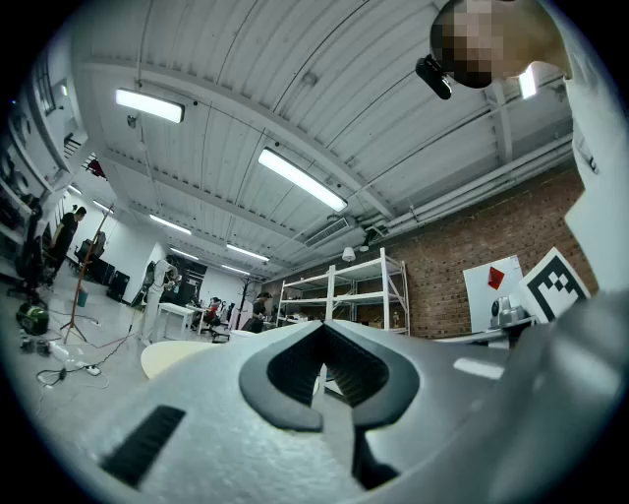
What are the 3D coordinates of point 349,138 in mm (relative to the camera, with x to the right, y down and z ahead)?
(363, -1319, 1493)

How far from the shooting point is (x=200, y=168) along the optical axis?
193.7 centimetres

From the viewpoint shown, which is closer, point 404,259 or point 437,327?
point 437,327

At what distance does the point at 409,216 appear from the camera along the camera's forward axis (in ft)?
6.47

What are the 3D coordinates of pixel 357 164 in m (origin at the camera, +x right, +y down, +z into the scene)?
(0.518, -1.143, 1.800)

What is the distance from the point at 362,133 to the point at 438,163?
116.9 centimetres

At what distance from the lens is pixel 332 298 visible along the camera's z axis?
230.5 cm

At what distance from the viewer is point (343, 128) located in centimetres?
139.4

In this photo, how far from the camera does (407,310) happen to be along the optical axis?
1.81 metres

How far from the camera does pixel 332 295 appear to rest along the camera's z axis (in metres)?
2.34

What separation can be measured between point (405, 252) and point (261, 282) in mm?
5087

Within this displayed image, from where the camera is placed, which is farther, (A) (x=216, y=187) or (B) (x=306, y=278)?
(B) (x=306, y=278)

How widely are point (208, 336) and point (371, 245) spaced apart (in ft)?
16.47

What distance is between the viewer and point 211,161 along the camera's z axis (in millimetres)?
1839

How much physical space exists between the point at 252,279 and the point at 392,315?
4.85 m

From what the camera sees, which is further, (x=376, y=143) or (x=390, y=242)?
(x=390, y=242)

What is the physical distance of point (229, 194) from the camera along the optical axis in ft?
8.14

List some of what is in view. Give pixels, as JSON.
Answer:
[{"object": "table", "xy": [172, 357]}]
